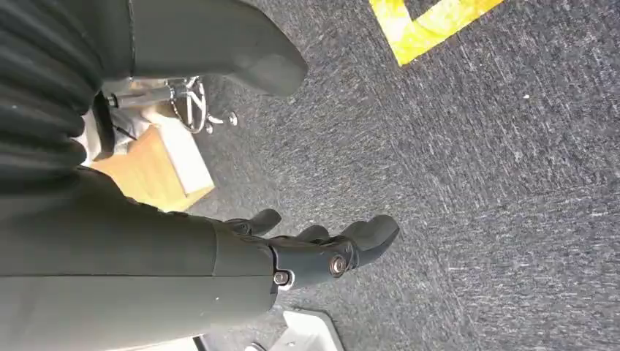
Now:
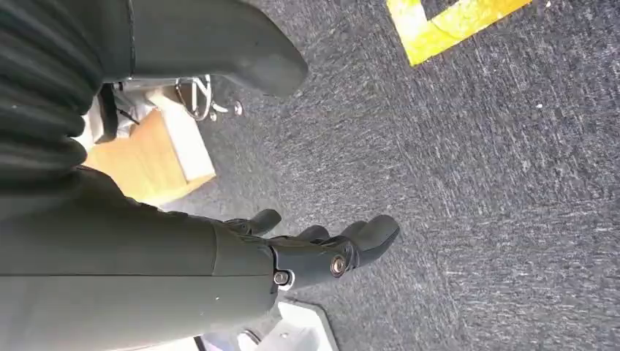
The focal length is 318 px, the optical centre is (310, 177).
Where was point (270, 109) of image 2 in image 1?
[265, 118]
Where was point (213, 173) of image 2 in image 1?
[212, 185]
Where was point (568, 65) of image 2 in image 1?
[550, 55]
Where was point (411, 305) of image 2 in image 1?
[415, 304]
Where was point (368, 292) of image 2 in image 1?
[372, 295]
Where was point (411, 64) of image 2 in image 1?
[400, 64]
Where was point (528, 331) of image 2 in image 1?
[533, 323]
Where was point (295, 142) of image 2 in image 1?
[290, 148]
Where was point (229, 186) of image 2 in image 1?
[228, 197]
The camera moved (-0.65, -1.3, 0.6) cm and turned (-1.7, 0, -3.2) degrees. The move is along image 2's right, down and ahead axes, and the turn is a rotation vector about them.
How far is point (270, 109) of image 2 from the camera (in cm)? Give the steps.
Same point in image 1: (265, 118)
Lens distortion: small
Without the rotation = (265, 118) rotated by (1.7, 0, 3.2) degrees = (268, 106)
Parallax in y = 106 - 109 = -3 px, too small to triangulate
Estimated depth ~ 105.8 cm
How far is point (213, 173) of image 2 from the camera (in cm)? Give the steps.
Same point in image 1: (212, 185)
Lens distortion: small
Without the rotation = (212, 185) rotated by (1.7, 0, 3.2) degrees = (212, 170)
Parallax in y = 170 - 173 = -3 px, too small to triangulate
Estimated depth ~ 156.5 cm
